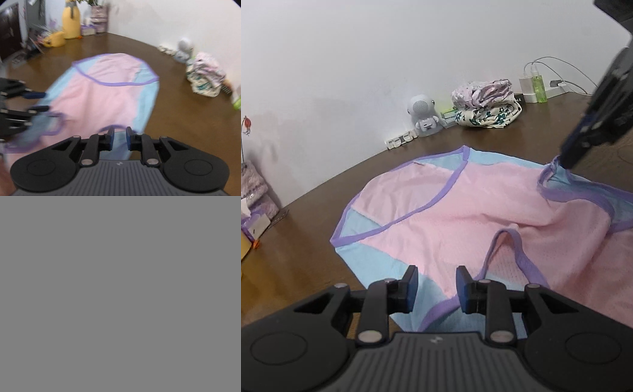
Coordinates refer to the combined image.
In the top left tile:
Can you tell me whether point <206, 124> or point <63, 29> is closer to the camera?
Point <206, 124>
Does the purple strap at <119, 126> fall at a range of less than 13cm from the camera?
No
Depth reading at point <84, 154>? In centimetres, please. Round it.
7cm
Length of the straight line joining point <84, 154> and the purple strap at <119, 126>? In centimetres, please. Round it.
16cm
